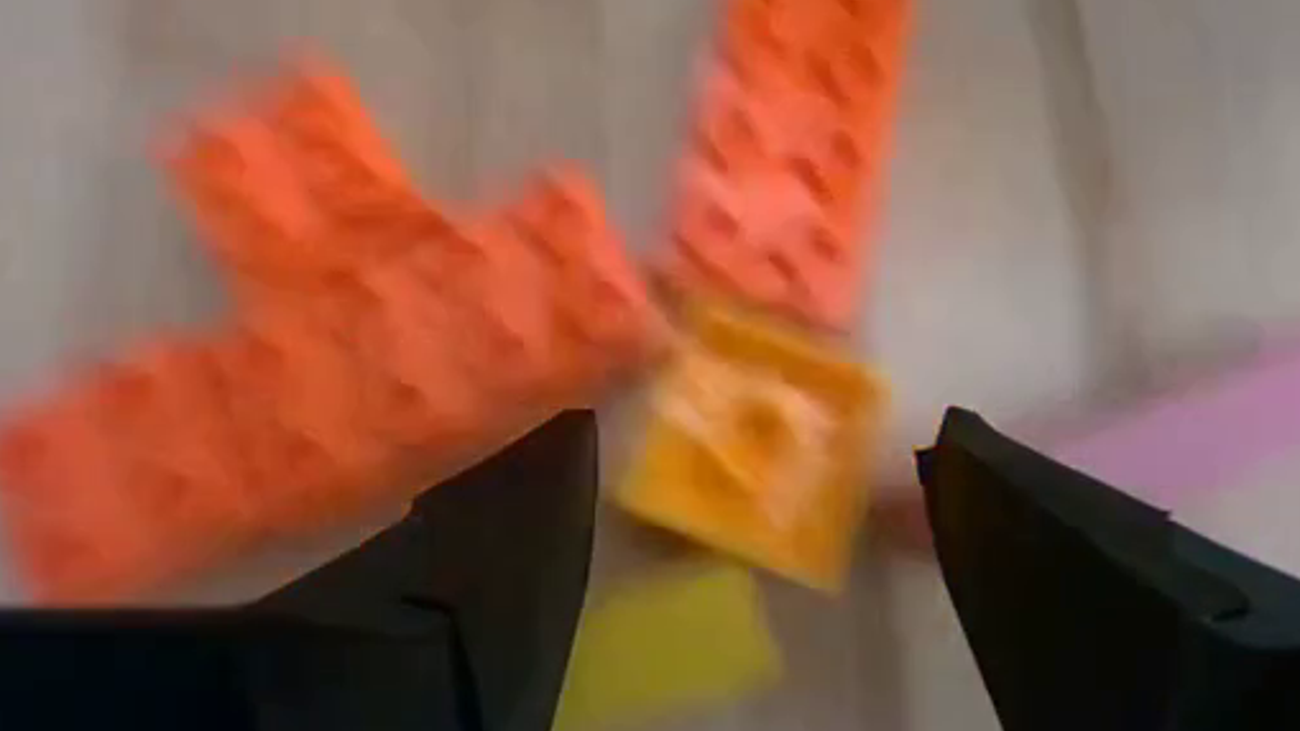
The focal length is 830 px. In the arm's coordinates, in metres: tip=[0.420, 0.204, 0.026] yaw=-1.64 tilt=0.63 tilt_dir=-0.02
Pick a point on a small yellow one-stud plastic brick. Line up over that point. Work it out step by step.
Small yellow one-stud plastic brick: at (747, 479)
Spot straight below the gripper: (766, 440)
Offset right in the picture ≈ -0.003 m
Offset up in the picture ≈ -0.005 m
Picture right, in the arm's axes = (cos(yaw), sin(yaw)) = (cos(-1.64), sin(-1.64)) = (-0.069, -0.998)
Picture up, in the arm's axes = (-sin(yaw), cos(yaw)) = (0.998, -0.069)
Move = offset right · picture right + offset up · picture up = -0.003 · (-0.069, -0.998) + (-0.005) · (0.998, -0.069) = (-0.005, 0.003) m
Target = tip + move = (0.420, 0.204) + (-0.005, 0.003) = (0.415, 0.207) m
Distance to move = √((-0.005)² + 0.003²) = 0.006 m
Already lined up (within 0.02 m)? 0.006 < 0.02, so yes
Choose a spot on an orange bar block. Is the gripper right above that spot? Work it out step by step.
Orange bar block: at (798, 103)
Spot straight below the gripper: (766, 440)
Offset right in the picture ≈ 0.006 m
Offset up in the picture ≈ 0.053 m
Picture right, in the arm's axes = (cos(yaw), sin(yaw)) = (cos(-1.64), sin(-1.64)) = (-0.069, -0.998)
Picture up, in the arm's axes = (-sin(yaw), cos(yaw)) = (0.998, -0.069)
Move = offset right · picture right + offset up · picture up = 0.006 · (-0.069, -0.998) + 0.053 · (0.998, -0.069) = (0.052, -0.010) m
Target = tip + move = (0.420, 0.204) + (0.052, -0.010) = (0.472, 0.194) m
Distance to move = √(0.052² + (-0.010)²) = 0.053 m
Lined up (within 0.02 m)? 0.053 ≥ 0.02, so no
